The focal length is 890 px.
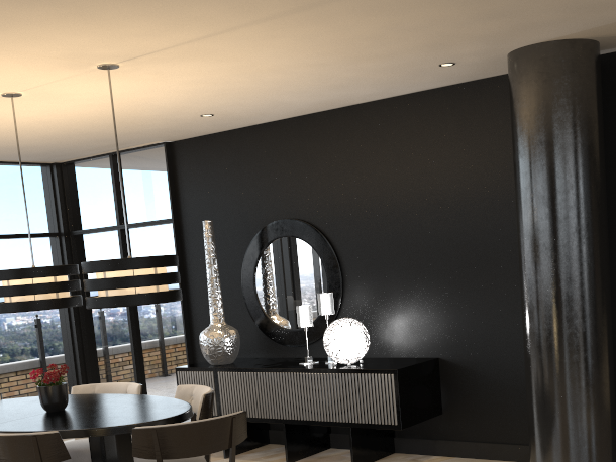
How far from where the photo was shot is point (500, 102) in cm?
634

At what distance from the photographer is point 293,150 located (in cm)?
746

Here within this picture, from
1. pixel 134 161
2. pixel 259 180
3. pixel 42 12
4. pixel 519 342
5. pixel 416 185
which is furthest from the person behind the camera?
pixel 134 161

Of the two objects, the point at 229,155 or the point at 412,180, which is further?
the point at 229,155

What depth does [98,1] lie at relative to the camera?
3980 mm

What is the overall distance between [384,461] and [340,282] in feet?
4.84

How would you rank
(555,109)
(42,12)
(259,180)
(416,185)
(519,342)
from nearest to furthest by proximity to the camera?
(42,12) < (555,109) < (519,342) < (416,185) < (259,180)

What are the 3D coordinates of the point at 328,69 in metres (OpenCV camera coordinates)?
(0.13, -0.98, 5.71)

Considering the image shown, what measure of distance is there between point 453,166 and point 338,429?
7.70 feet

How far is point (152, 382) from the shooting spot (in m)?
8.59

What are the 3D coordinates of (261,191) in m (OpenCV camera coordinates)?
(-0.39, -0.33, 7.69)

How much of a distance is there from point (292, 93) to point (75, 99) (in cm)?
146

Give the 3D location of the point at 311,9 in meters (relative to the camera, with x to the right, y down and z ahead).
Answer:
(0.02, -1.01, 4.36)

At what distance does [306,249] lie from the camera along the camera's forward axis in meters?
7.39

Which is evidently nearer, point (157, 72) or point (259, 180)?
point (157, 72)

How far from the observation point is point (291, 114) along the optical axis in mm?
7334

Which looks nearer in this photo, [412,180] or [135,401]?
[135,401]

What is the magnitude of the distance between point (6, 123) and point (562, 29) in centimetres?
394

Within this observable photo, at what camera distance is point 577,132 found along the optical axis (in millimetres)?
5391

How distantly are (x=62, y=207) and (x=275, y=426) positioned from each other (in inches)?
127

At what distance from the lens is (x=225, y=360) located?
7421 mm

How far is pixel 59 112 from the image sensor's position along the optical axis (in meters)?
6.45

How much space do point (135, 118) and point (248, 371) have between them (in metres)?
2.11
